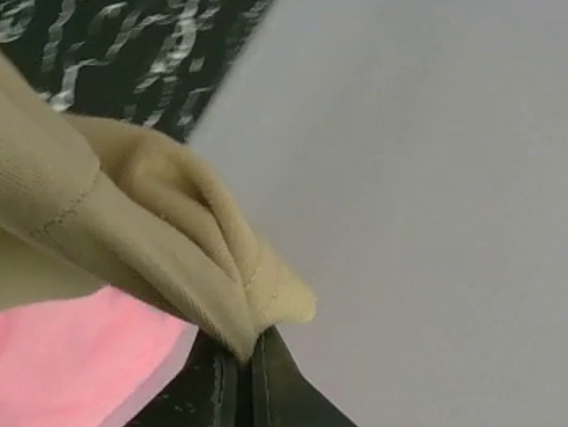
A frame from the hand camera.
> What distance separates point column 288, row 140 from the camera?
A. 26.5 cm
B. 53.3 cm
B
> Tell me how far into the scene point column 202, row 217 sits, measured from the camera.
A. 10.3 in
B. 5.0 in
B
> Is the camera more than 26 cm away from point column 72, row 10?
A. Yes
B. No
A
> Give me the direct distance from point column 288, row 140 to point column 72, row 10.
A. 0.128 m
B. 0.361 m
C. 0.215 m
C
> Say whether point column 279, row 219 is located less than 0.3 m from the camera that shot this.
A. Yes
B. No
B
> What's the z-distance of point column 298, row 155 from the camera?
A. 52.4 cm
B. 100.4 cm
A
